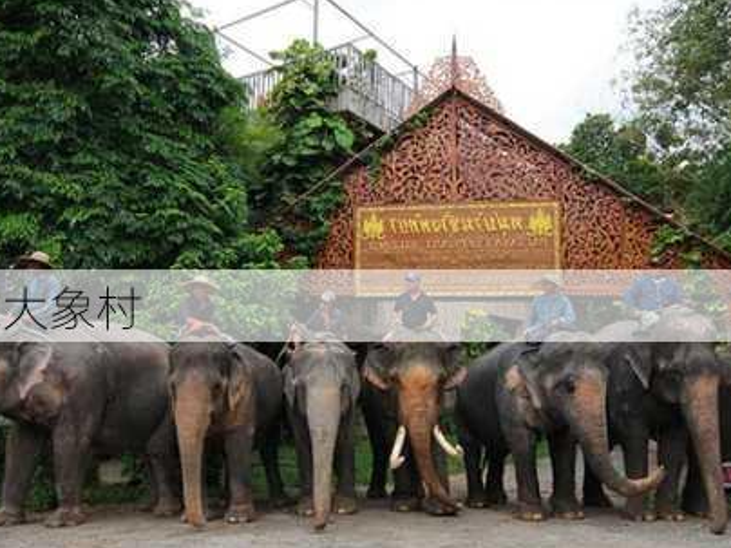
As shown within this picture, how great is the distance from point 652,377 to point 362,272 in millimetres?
5685

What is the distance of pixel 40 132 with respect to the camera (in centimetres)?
1011

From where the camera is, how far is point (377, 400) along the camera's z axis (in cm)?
924

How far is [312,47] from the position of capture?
14.8 meters

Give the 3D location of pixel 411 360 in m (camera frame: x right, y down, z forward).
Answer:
(0.44, 0.82, 7.98)

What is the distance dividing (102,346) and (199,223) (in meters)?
2.47

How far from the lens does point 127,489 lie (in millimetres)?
9913

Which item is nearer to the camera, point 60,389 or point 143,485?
point 60,389

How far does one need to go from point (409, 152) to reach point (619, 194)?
3.15 m

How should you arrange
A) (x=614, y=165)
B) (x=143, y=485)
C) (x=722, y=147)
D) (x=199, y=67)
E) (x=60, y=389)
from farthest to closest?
(x=614, y=165), (x=722, y=147), (x=199, y=67), (x=143, y=485), (x=60, y=389)

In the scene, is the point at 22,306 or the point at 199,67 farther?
the point at 199,67

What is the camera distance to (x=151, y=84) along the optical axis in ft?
37.7

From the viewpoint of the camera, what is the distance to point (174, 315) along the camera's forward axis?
9952mm

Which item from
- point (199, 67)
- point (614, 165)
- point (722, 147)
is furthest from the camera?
point (614, 165)

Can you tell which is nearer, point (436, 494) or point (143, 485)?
point (436, 494)

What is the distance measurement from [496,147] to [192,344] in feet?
21.5

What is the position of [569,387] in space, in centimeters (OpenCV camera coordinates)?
(180, 101, 744)

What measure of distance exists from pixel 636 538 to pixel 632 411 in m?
1.66

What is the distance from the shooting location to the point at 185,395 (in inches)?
290

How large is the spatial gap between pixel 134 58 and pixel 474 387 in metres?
5.98

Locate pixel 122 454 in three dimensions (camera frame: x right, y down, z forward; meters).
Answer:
(-2.75, 2.05, 9.70)

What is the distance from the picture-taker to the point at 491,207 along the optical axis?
12.4 m

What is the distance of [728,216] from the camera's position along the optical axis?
18.7 metres
